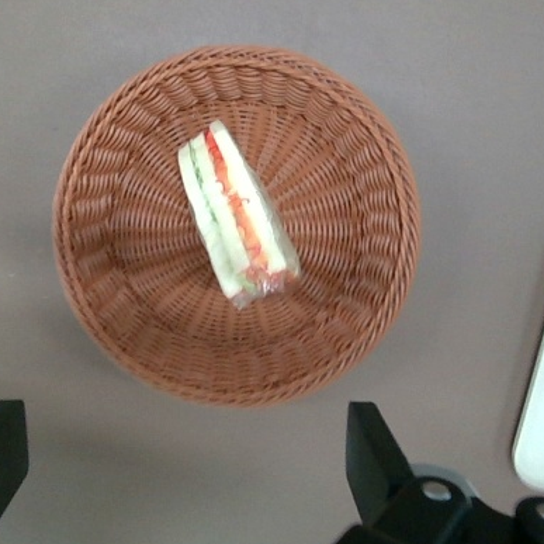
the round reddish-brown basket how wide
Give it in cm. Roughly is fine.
29
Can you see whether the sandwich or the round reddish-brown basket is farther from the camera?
round reddish-brown basket
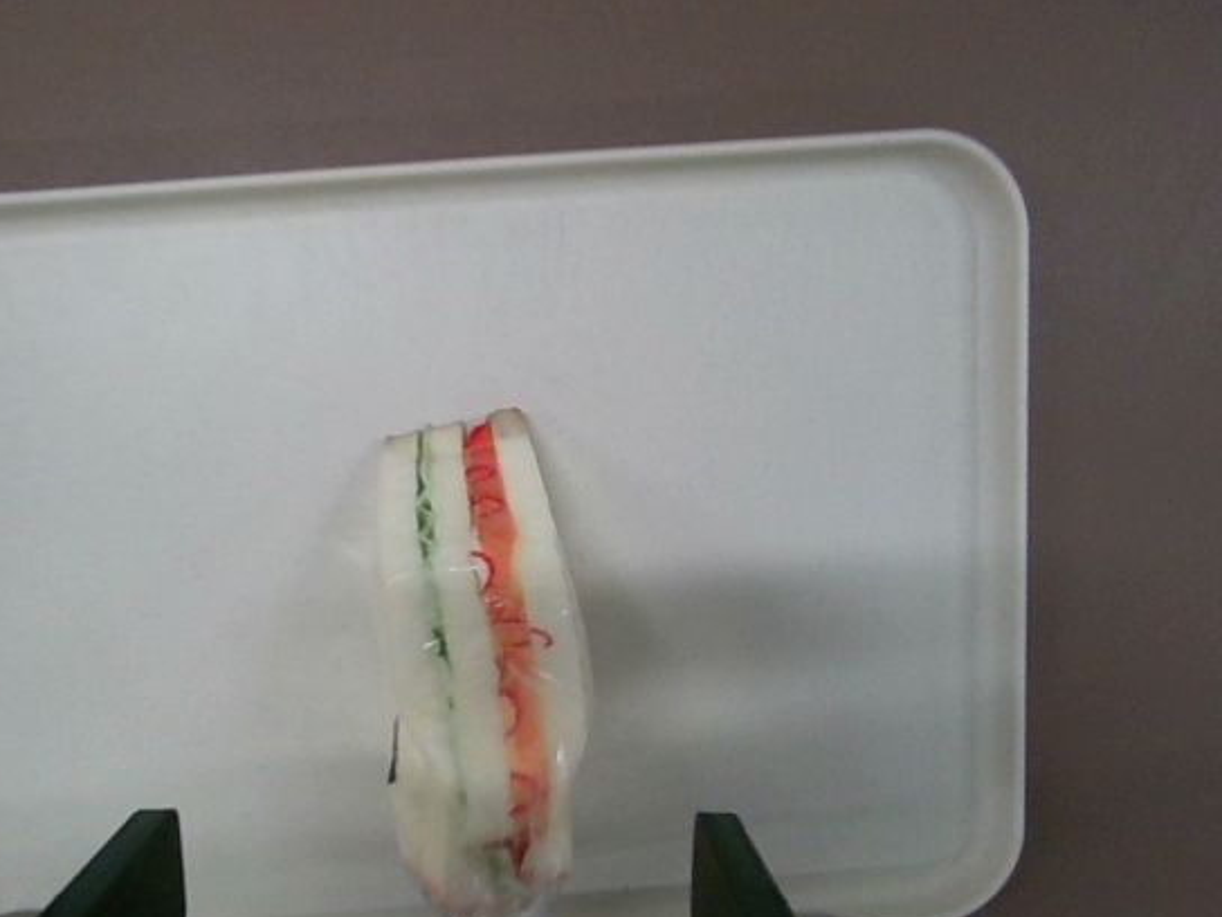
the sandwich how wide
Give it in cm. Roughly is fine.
5
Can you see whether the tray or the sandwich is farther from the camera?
tray
